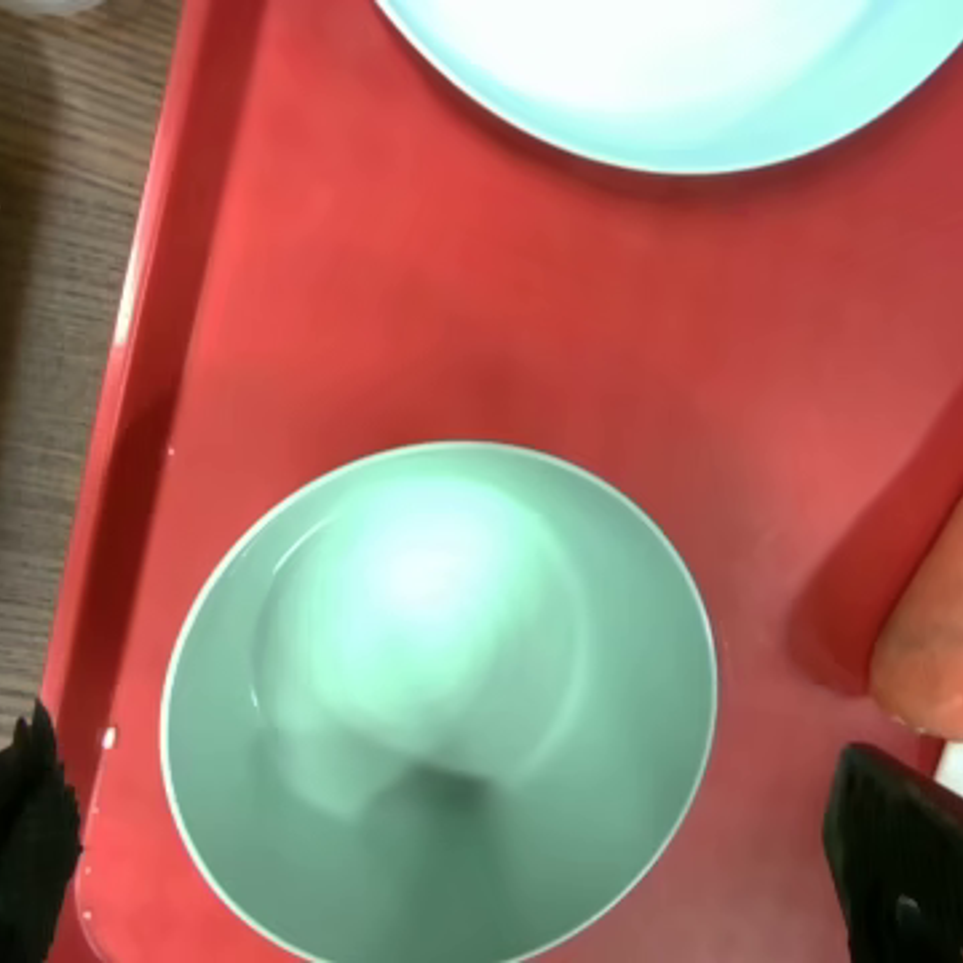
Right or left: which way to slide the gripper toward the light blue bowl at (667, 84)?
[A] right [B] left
A
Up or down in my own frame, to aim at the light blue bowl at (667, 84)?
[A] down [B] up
B
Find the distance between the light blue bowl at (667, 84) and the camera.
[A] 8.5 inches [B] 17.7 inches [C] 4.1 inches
A
